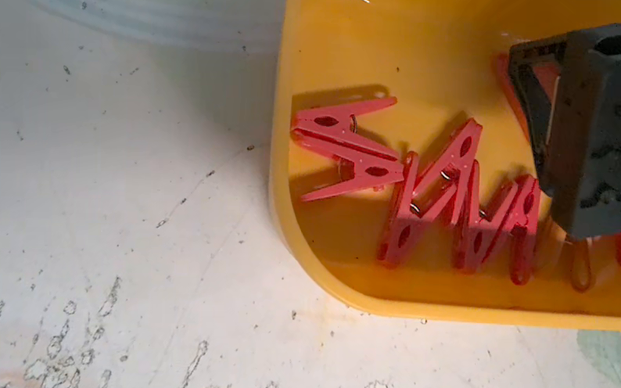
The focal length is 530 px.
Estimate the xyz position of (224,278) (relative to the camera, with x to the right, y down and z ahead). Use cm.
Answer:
(-3.9, 3.7, 24.8)

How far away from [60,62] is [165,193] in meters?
0.07

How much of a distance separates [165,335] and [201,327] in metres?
0.02

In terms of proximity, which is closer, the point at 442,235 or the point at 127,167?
the point at 127,167

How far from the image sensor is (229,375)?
0.25 meters

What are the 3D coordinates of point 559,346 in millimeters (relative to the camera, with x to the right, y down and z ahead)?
(143, 82, 298)

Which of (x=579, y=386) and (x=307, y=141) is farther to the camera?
(x=579, y=386)

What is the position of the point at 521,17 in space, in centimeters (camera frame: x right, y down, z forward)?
(12.0, -9.3, 28.9)

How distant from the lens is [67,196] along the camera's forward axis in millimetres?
232

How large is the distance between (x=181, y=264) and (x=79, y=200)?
0.05 metres

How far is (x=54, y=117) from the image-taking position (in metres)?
0.23

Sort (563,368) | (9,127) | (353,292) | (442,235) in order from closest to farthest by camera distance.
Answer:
(353,292), (9,127), (442,235), (563,368)

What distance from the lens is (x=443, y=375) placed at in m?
0.28

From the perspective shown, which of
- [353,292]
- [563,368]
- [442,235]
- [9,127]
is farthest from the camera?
[563,368]

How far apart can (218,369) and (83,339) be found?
2.31 inches

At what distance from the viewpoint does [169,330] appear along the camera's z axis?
240 millimetres

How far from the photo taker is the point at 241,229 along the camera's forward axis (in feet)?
0.83

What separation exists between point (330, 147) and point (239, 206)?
5.1 cm

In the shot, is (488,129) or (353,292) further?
(488,129)

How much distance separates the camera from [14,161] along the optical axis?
22.8 centimetres

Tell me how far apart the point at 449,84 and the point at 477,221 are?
0.07m

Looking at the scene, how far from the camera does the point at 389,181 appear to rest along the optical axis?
10.34 inches

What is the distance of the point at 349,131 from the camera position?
25.7 cm
